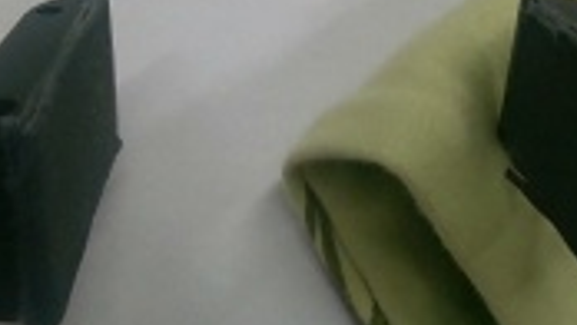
For the spot at (44, 61) versus the spot at (203, 253), closer to the camera is the spot at (44, 61).
Depth-wise, the spot at (316, 323) exceeds the spot at (11, 230) by 3.5 centimeters.
Relative to the camera, the spot at (223, 91) sits at a depth of 12.1 centimeters.
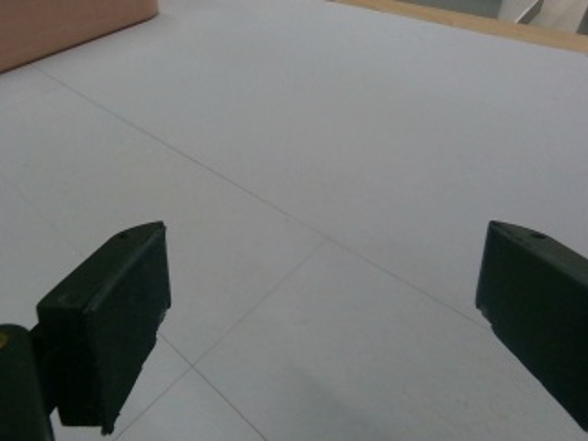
For the spot at (344, 169) versus the spot at (225, 59), closer to the camera is the spot at (344, 169).
Depth-wise, the spot at (581, 125) exceeds the spot at (30, 407) by 22.4 centimeters.
Relative to the camera, the spot at (407, 395) sits at a depth of 15.6 centimeters.
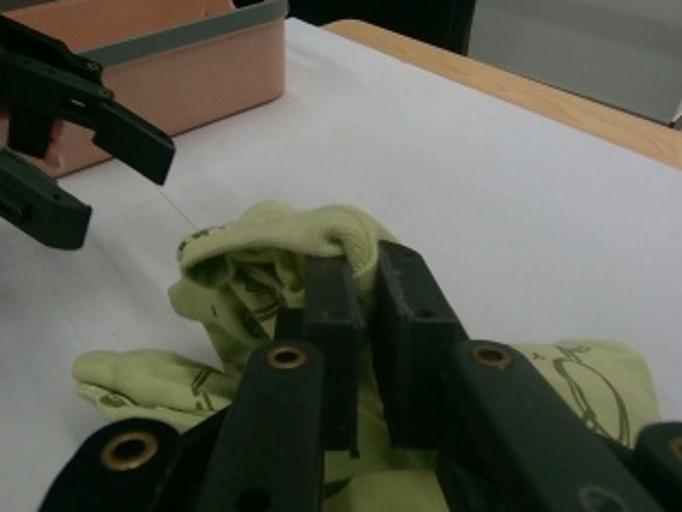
For the spot at (127, 162) versus the spot at (293, 99), closer to the camera is the spot at (127, 162).
Depth-wise, the spot at (556, 99) exceeds the spot at (436, 251) by 18.7 centimeters.
Relative to the camera, the spot at (543, 114) sits at a depth of 45.7 centimeters.
